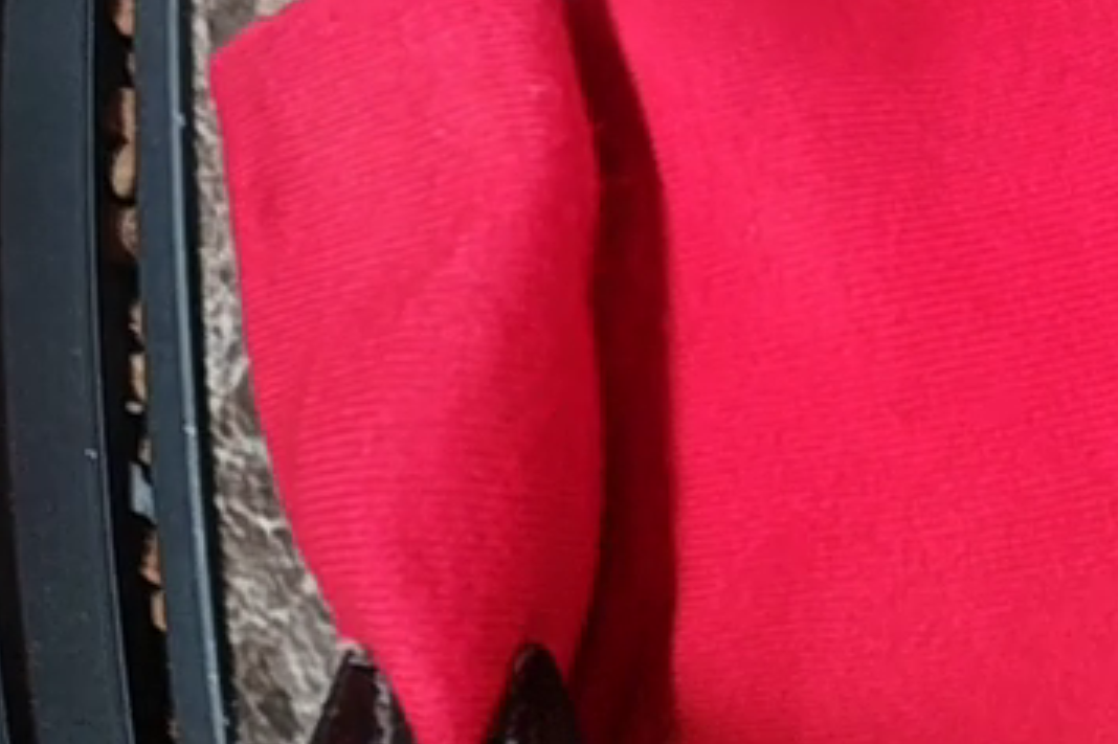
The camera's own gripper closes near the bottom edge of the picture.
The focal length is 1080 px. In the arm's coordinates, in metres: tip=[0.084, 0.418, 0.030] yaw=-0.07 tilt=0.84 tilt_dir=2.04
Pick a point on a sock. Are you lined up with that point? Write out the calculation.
Sock: pixel (406, 324)
Where the gripper would land if it went straight down: (537, 670)
Error right in the picture: about -0.001 m
Error up in the picture: about 0.030 m
Picture right, in the arm's axes = (cos(yaw), sin(yaw)) = (cos(-0.07), sin(-0.07)) = (0.998, -0.070)
Picture up, in the arm's axes = (-sin(yaw), cos(yaw)) = (0.070, 0.998)
Move = error right * picture right + error up * picture up = -0.001 * (0.998, -0.070) + 0.030 * (0.070, 0.998) = (0.001, 0.030) m
Target = tip + move = (0.084, 0.418) + (0.001, 0.030) = (0.085, 0.448) m
Length of the move = sqrt(0.001^2 + 0.030^2) = 0.030 m
Lined up (within 0.02 m)? 0.030 >= 0.02, so no
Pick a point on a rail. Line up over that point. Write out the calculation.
Rail: pixel (61, 356)
Where the gripper would land if it went straight down: (537, 670)
Error right in the picture: about -0.073 m
Error up in the picture: about 0.031 m
Picture right, in the arm's axes = (cos(yaw), sin(yaw)) = (cos(-0.07), sin(-0.07)) = (0.998, -0.070)
Picture up, in the arm's axes = (-sin(yaw), cos(yaw)) = (0.070, 0.998)
Move = error right * picture right + error up * picture up = -0.073 * (0.998, -0.070) + 0.031 * (0.070, 0.998) = (-0.071, 0.036) m
Target = tip + move = (0.084, 0.418) + (-0.071, 0.036) = (0.013, 0.454) m
Length of the move = sqrt((-0.071)^2 + 0.036^2) = 0.080 m
Lined up already (within 0.02 m)? 0.080 >= 0.02, so no
